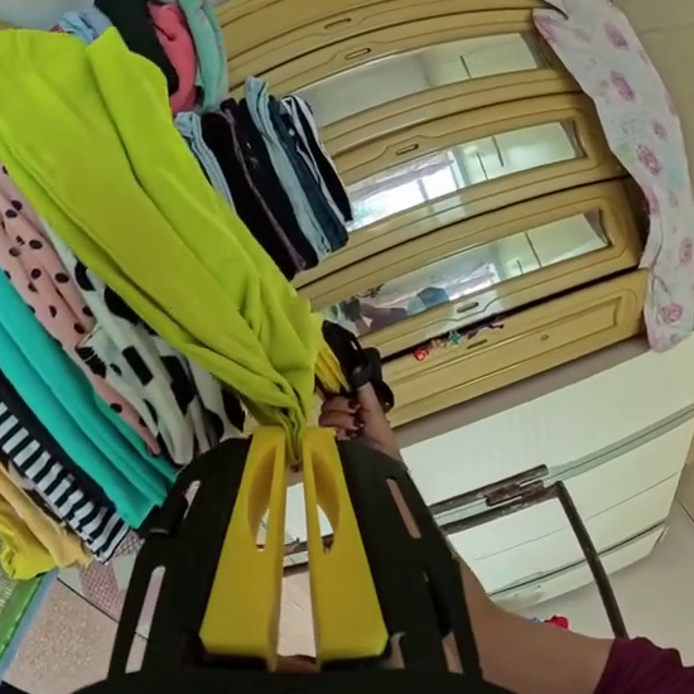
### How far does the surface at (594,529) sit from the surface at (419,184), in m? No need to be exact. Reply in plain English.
They're about 2.9 metres apart.

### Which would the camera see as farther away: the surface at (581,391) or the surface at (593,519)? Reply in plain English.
The surface at (593,519), it's more distant.

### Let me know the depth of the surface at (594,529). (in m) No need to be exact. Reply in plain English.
That's 2.4 metres.

